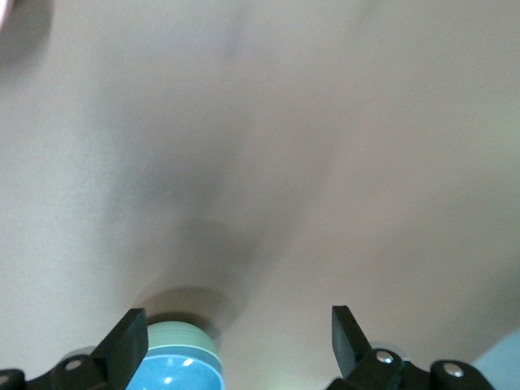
the green bowl seen at (x=180, y=335) gripper-relative location (inches):
left by 3.3, then down by 5.0, then forward by 7.5
